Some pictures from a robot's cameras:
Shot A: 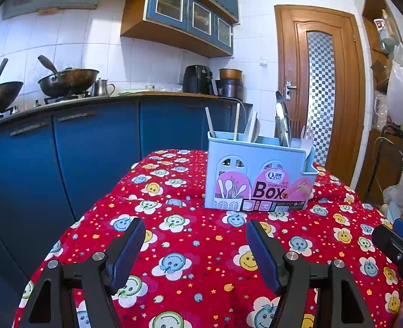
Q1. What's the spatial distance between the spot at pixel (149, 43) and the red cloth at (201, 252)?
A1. about 149.8 centimetres

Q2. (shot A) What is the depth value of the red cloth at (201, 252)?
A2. about 17.8 centimetres

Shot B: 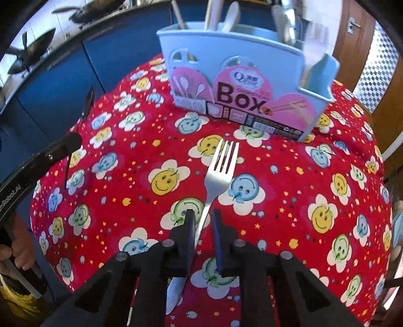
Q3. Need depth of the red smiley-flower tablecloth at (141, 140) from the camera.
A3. about 17.3 centimetres

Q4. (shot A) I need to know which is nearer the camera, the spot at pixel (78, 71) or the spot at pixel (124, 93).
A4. the spot at pixel (78, 71)

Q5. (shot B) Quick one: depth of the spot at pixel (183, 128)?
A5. about 17.5 centimetres

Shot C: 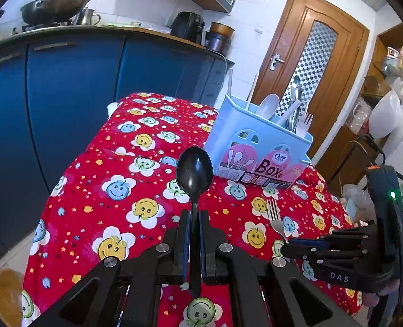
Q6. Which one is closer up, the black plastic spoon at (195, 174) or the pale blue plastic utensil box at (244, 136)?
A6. the black plastic spoon

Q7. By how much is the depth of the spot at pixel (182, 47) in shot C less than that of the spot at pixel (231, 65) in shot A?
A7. 85.4 centimetres

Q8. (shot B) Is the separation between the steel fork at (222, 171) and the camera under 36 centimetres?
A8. yes

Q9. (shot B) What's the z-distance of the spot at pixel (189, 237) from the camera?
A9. about 8.9 centimetres

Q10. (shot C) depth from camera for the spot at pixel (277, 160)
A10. about 24.3 centimetres

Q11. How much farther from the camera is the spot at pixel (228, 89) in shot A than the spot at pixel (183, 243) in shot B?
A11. 139.5 centimetres

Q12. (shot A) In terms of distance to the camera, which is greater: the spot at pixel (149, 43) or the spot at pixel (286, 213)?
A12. the spot at pixel (149, 43)

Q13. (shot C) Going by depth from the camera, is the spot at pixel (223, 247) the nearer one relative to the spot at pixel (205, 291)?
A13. yes

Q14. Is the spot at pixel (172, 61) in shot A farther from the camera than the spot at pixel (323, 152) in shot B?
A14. yes

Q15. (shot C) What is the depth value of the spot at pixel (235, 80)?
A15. about 151.9 centimetres

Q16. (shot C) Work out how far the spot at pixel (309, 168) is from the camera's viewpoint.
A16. about 41.4 centimetres

